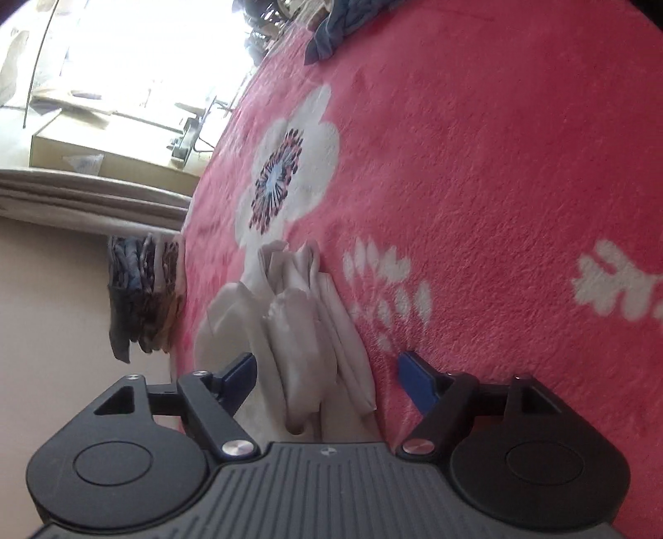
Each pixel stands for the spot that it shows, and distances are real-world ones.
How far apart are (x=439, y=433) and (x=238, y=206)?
1.461ft

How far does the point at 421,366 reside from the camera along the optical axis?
0.362 ft

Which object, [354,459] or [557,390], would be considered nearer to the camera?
[354,459]

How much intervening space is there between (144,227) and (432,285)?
1.721m

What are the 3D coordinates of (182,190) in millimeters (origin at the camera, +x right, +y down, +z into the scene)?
(-986, -611, 1813)

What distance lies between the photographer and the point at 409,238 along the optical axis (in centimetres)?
16.4

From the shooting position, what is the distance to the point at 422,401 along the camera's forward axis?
0.102 metres

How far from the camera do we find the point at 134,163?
1604 millimetres

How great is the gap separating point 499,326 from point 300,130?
300mm

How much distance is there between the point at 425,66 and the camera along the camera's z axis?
173mm

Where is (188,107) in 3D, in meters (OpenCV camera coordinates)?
(-0.971, -1.199, 1.688)

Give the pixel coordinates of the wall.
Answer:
(49, 315)

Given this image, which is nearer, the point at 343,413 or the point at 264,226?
the point at 343,413

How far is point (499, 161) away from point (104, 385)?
1562mm

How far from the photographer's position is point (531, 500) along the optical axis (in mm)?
35

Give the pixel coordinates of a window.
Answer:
[124,62]

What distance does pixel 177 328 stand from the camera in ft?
2.127

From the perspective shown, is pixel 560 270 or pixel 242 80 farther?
pixel 242 80

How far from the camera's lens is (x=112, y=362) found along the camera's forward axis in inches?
46.09
